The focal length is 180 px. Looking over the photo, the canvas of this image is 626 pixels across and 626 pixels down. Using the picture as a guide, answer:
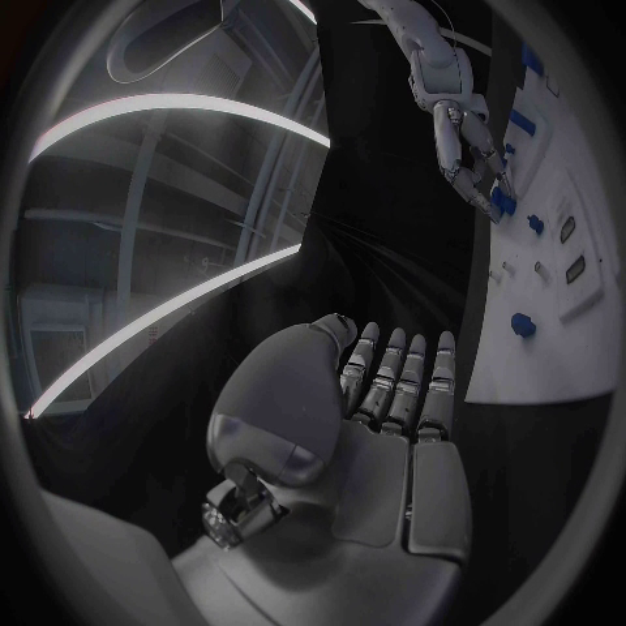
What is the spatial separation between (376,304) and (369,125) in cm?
118.4

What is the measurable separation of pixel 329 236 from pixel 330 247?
0.311ft

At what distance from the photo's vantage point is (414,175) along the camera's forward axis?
1021mm

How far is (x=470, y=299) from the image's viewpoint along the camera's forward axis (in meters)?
0.24

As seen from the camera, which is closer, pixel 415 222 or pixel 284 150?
pixel 415 222

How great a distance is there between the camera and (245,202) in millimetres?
2276

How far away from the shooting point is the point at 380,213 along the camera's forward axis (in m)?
1.18

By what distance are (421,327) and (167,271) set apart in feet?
9.17

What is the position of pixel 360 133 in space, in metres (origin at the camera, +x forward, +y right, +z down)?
(1.166, 0.366, -1.192)

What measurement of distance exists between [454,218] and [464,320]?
108.2 centimetres

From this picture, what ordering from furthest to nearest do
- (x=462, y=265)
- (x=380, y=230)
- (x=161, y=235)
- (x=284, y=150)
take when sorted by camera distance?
(x=284, y=150) → (x=161, y=235) → (x=380, y=230) → (x=462, y=265)

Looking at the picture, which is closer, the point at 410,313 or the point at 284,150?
the point at 410,313

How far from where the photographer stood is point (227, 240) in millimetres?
2319

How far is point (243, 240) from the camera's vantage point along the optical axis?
93.85 inches

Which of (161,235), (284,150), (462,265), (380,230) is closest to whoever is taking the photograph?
(462,265)

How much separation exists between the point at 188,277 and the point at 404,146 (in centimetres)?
278.2

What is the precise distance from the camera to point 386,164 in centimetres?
111.5

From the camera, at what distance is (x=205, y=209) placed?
1.89 metres

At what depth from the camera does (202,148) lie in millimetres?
1517

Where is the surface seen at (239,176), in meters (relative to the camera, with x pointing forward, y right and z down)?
(2.119, -1.089, -1.558)

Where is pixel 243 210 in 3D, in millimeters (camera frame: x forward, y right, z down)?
(2288, -1048, -1190)

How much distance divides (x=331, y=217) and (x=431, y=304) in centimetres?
92.7

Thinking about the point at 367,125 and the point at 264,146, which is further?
the point at 264,146
